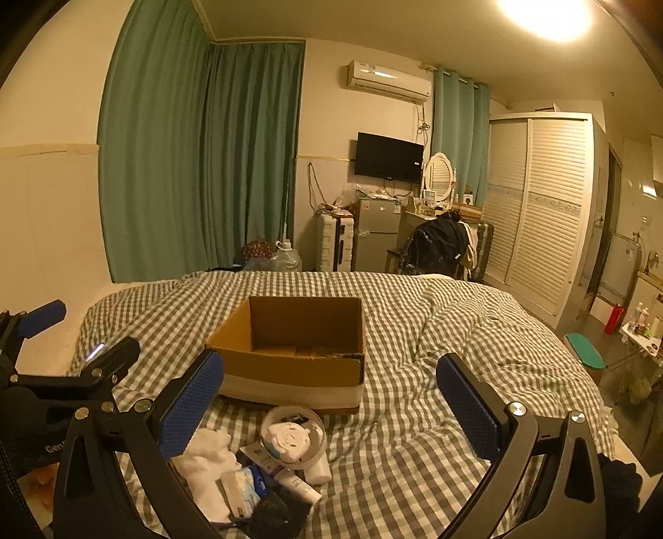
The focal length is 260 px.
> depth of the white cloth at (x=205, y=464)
18.8cm
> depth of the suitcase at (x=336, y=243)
217.9cm
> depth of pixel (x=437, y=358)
46.8cm
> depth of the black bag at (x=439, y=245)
153.2cm
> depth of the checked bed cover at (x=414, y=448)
25.1cm
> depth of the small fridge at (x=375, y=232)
224.8cm
